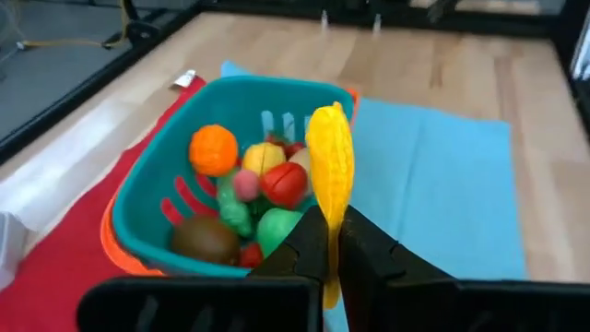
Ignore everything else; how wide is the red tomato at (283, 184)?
4.4 centimeters.
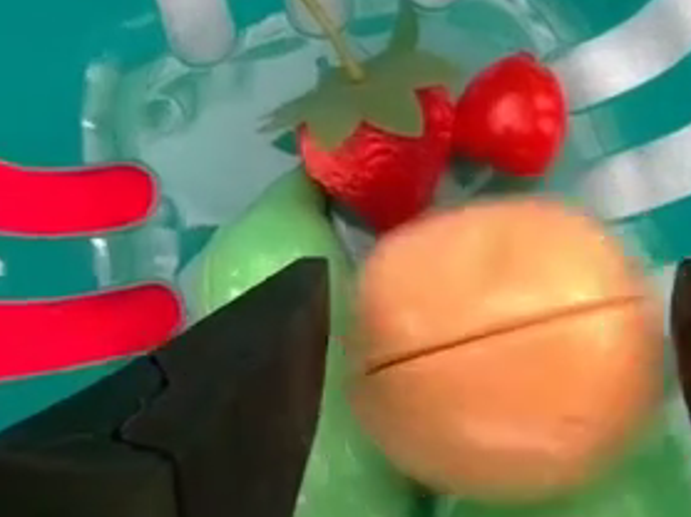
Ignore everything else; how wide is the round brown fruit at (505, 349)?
4.2 centimeters.
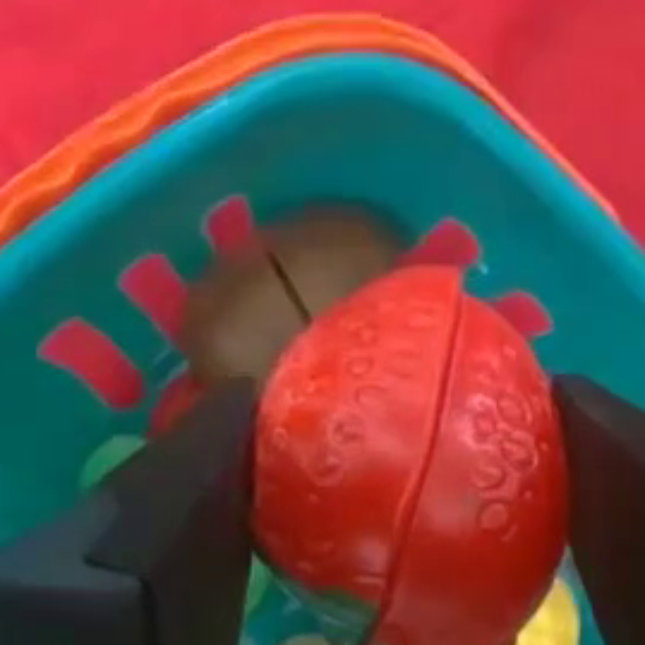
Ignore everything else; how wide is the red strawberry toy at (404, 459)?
4.1 centimeters.
